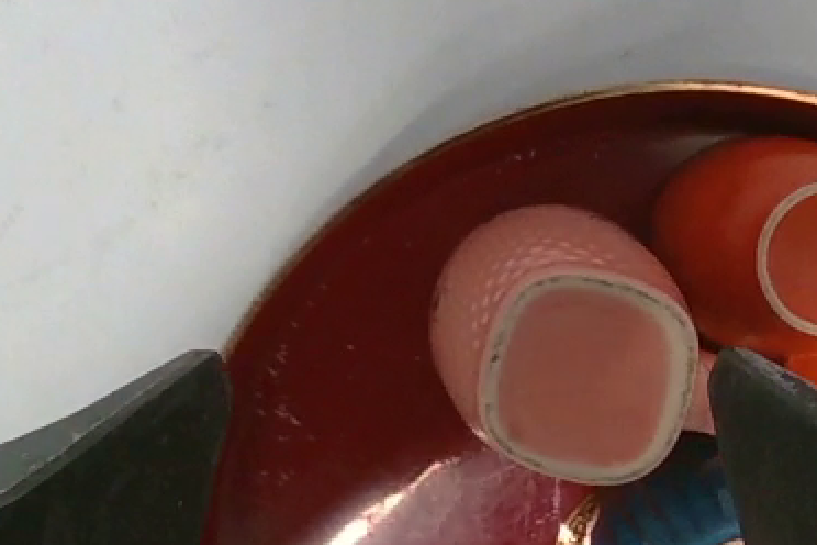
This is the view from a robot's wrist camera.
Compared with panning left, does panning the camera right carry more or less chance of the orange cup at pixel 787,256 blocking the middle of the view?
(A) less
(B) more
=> B
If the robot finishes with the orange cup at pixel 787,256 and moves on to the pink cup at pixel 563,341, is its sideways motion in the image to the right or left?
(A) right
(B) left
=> B
